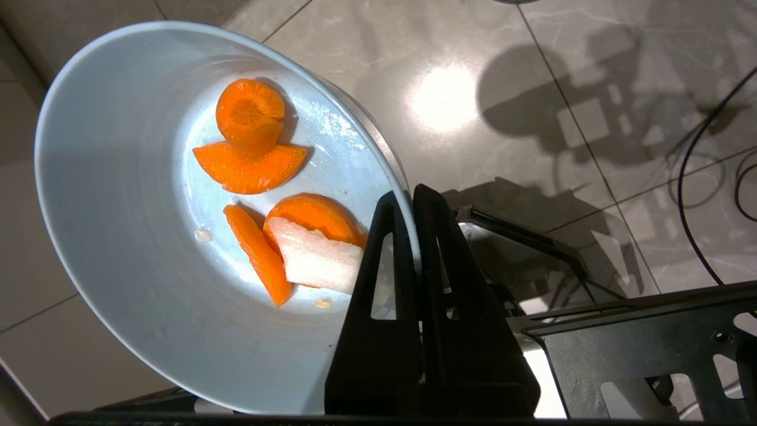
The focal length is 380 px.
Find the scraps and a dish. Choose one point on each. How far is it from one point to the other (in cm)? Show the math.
Scraps: at (254, 165), depth ~ 12.5 cm
Dish: at (118, 237), depth ~ 12.5 cm
Gap across the image ~ 5.1 cm
Depth gap = 12.5 - 12.5 = 0.0 cm
Distance = sqrt(gap across the image**2 + depth gap**2) = sqrt(5.1**2 + 0.0**2) = 5.1 cm
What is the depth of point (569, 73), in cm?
63.6
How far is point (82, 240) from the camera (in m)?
0.12
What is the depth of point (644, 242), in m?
0.69
